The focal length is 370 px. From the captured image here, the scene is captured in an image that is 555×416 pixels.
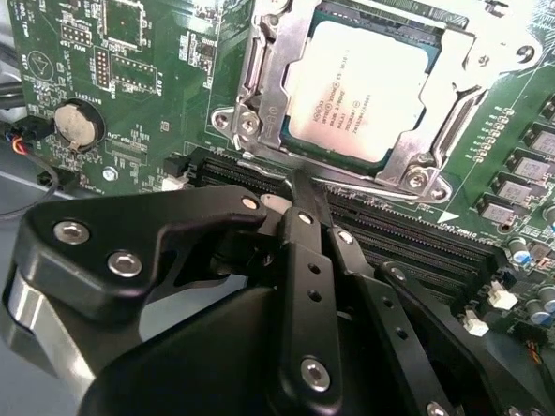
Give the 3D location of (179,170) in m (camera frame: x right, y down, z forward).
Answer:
(-0.041, -0.015, 0.155)

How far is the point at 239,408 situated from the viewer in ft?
0.199

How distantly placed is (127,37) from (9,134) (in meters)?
0.072

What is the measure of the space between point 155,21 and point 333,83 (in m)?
0.073

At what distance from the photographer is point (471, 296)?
0.166m

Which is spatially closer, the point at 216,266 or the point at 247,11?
the point at 216,266

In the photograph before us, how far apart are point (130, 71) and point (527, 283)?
0.183m

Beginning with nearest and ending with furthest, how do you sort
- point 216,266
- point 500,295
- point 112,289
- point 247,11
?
point 112,289, point 216,266, point 247,11, point 500,295

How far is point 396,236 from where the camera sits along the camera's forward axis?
16.9 centimetres

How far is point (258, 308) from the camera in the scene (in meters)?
0.084

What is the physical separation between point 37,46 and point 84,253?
0.136 meters

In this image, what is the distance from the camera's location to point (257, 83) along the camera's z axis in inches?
5.51

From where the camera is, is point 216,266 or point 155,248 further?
point 216,266

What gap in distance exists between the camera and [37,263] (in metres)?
0.067

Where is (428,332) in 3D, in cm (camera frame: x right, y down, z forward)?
(4.3, 3.5, 10.5)

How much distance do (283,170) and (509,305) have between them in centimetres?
11.2

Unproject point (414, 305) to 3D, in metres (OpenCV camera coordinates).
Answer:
(0.041, 0.029, 0.110)

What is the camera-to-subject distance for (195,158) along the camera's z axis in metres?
0.161

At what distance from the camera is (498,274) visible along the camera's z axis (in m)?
0.153

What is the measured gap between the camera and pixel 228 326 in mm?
76

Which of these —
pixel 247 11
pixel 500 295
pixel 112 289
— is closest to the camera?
pixel 112 289

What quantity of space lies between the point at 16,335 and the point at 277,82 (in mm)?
110
